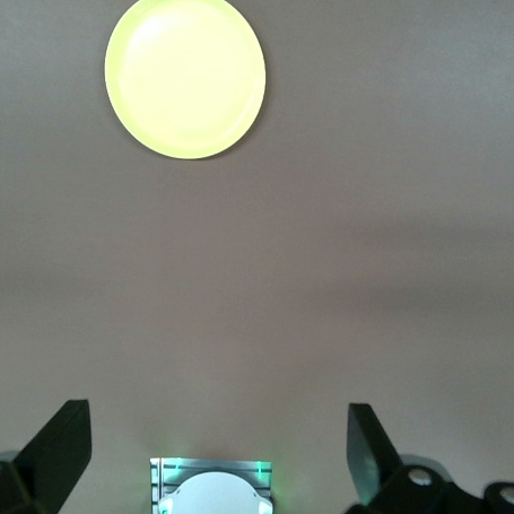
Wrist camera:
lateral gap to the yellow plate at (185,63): left: 2.5 in
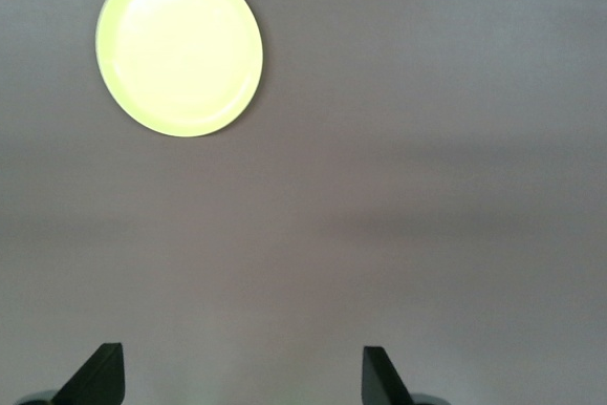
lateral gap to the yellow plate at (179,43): left: 3.7 in
